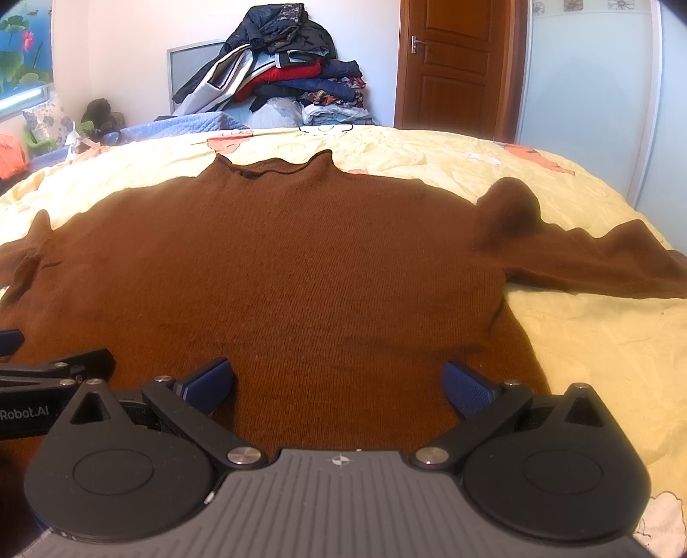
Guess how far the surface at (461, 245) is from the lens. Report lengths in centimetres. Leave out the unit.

21.7

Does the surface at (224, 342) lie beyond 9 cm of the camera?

yes

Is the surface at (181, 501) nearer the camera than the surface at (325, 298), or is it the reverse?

surface at (181, 501)

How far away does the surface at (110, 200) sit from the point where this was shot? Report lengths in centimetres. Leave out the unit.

29.0

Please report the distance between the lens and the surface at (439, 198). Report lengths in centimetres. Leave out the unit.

28.2

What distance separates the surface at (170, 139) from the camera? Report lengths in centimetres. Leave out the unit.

56.2

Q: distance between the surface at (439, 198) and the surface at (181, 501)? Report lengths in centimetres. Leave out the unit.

29.6

